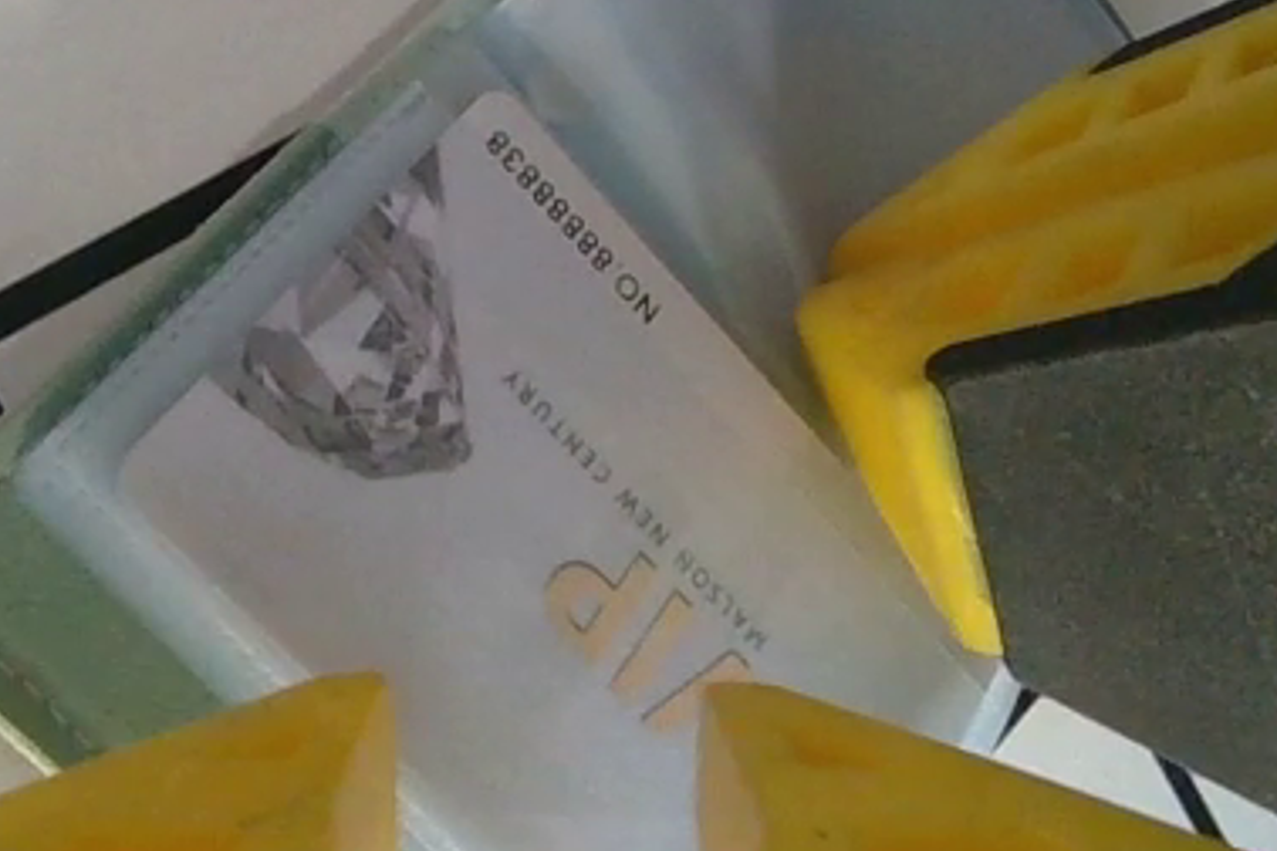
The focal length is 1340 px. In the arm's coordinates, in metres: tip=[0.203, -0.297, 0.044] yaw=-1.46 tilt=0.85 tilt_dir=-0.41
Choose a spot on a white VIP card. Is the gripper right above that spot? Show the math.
White VIP card: at (532, 457)
Going straight down, the gripper lands at: (392, 718)
Offset right in the image ~ 0.014 m
Offset up in the image ~ 0.023 m
Image right, in the arm's axes = (cos(yaw), sin(yaw)) = (cos(-1.46), sin(-1.46)) = (0.111, -0.994)
Image up, in the arm's axes = (-sin(yaw), cos(yaw)) = (0.994, 0.111)
Move = offset right * image right + offset up * image up = 0.014 * (0.111, -0.994) + 0.023 * (0.994, 0.111) = (0.024, -0.011) m
New position = tip + move = (0.203, -0.297) + (0.024, -0.011) = (0.227, -0.308) m
Distance to move = sqrt(0.024**2 + (-0.011)**2) = 0.026 m
Lined up (within 0.02 m)? 0.026 >= 0.02, so no
